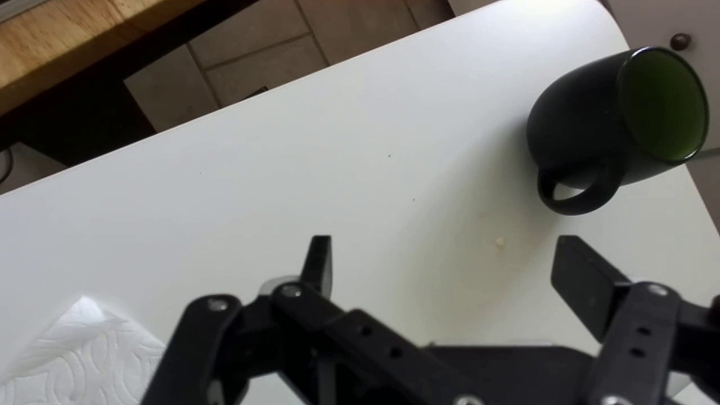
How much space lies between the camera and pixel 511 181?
0.38 metres

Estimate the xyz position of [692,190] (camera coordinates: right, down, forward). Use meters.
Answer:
(0.360, -0.014, 0.451)

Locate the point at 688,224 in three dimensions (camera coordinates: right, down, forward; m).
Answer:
(0.349, 0.022, 0.443)

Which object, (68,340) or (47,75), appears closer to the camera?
(68,340)

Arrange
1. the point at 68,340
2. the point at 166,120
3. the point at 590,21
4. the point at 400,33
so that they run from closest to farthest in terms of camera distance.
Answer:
the point at 68,340 → the point at 590,21 → the point at 166,120 → the point at 400,33

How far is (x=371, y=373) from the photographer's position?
80 millimetres

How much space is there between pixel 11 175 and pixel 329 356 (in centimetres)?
111.3

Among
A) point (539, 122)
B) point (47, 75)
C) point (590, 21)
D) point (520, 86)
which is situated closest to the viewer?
point (47, 75)

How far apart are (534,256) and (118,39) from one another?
38.7cm

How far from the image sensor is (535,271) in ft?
1.23

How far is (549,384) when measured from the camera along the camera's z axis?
0.08 meters

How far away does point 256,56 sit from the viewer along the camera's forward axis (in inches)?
41.64

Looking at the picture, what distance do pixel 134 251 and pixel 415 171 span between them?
0.721 feet

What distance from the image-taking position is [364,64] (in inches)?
13.59

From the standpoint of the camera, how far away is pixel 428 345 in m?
0.34

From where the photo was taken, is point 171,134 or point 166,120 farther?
point 166,120

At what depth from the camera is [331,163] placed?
327 millimetres

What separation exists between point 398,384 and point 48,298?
0.920 ft

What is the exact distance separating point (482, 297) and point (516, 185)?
10.7 centimetres

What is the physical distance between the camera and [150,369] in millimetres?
276

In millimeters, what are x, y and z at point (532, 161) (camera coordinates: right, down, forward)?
(159, -40, 387)

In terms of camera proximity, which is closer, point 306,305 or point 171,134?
point 306,305

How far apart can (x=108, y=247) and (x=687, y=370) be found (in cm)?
30.5
